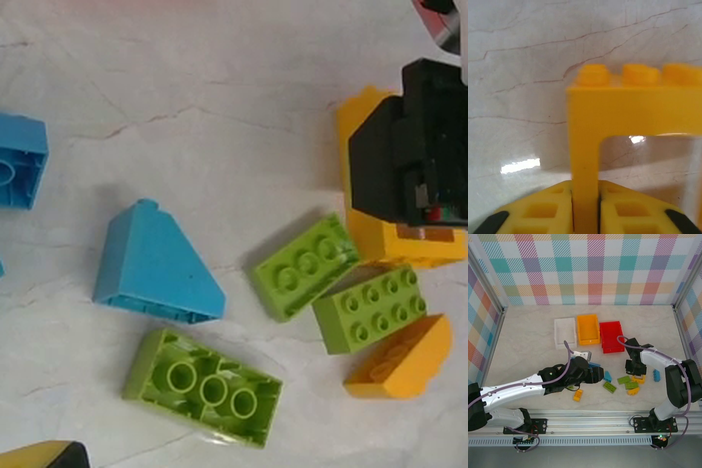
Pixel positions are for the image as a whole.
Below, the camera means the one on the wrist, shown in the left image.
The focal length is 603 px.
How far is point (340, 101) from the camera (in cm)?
36.8
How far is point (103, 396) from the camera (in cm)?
25.2
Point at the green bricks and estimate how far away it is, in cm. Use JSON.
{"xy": [204, 387], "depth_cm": 26.7}
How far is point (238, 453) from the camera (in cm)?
28.2
